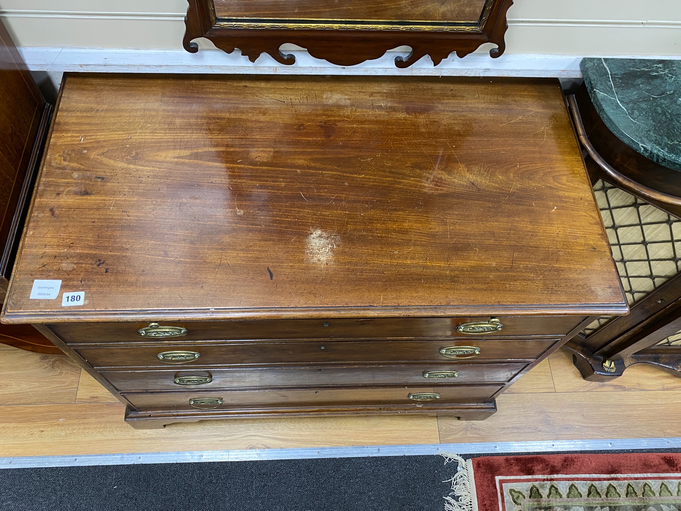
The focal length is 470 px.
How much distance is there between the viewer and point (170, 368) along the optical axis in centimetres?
112

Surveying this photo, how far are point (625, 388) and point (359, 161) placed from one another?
1.33 meters

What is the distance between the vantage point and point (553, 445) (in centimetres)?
152

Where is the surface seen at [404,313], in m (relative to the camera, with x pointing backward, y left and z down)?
(-0.86, -0.12, 0.11)

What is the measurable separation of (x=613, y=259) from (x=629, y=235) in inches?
10.4

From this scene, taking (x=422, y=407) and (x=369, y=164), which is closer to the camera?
(x=369, y=164)

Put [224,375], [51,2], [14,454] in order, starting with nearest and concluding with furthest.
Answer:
[51,2]
[224,375]
[14,454]

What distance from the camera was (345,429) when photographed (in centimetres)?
152

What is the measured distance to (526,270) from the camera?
0.91 meters

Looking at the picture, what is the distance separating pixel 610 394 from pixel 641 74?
108 centimetres

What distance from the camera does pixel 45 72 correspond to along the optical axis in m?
1.11

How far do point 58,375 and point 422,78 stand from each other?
147 centimetres

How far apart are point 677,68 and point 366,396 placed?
1.12m

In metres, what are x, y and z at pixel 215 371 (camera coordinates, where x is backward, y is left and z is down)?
(-1.16, 0.31, 0.29)

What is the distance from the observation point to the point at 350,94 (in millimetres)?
1104

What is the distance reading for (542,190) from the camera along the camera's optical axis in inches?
39.3

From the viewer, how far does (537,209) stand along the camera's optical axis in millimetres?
976

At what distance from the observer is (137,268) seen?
34.1 inches

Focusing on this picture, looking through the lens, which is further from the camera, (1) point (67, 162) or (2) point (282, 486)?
(2) point (282, 486)

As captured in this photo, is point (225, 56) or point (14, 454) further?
point (14, 454)

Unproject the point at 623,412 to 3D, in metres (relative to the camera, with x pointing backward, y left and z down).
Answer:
(-1.60, -0.96, 0.53)

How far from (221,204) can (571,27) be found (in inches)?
33.7

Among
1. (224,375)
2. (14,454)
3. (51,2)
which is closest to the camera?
(51,2)
